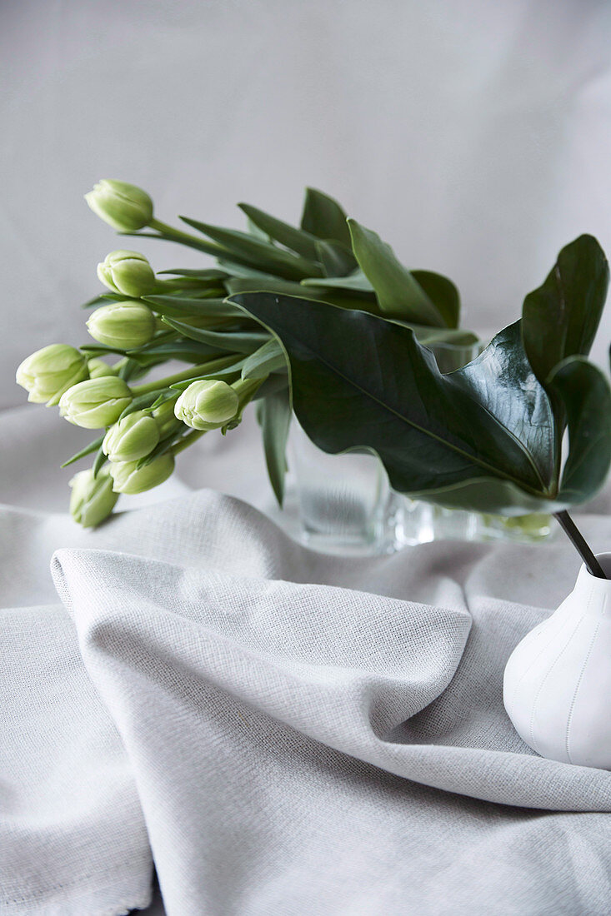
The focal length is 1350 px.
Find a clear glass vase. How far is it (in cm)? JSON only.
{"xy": [373, 504], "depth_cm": 104.1}
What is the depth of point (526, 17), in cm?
120.8
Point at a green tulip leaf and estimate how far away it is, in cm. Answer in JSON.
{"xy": [257, 251], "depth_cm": 96.3}
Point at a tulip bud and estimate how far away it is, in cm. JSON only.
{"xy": [96, 402], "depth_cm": 86.5}
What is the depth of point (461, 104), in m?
1.249
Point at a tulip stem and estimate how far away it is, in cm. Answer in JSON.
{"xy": [183, 375], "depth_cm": 92.6}
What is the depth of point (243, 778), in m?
0.735
